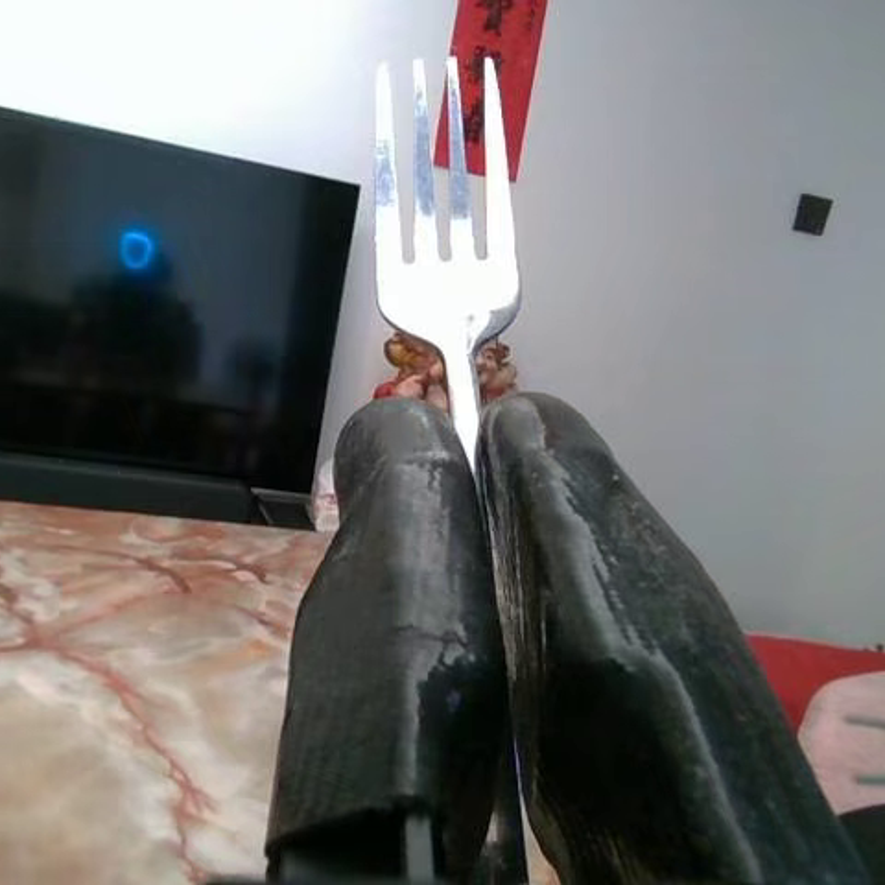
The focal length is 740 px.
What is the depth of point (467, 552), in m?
0.068
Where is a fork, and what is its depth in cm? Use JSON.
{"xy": [454, 303], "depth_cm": 12.1}
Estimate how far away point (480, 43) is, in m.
1.554
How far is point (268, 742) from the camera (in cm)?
45.0
